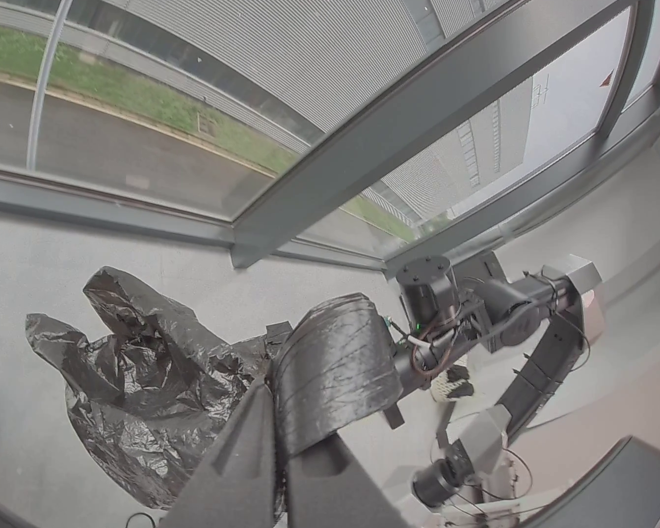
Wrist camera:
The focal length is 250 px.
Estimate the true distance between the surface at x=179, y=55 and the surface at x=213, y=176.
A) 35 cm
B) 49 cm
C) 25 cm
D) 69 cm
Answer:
A
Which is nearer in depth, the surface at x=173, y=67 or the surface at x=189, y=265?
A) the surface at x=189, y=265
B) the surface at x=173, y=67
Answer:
B
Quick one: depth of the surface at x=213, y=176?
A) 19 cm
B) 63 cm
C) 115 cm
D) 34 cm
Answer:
B
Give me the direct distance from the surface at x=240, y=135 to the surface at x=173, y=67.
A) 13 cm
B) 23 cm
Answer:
B
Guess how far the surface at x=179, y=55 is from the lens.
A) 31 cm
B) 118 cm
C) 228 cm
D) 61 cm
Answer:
A
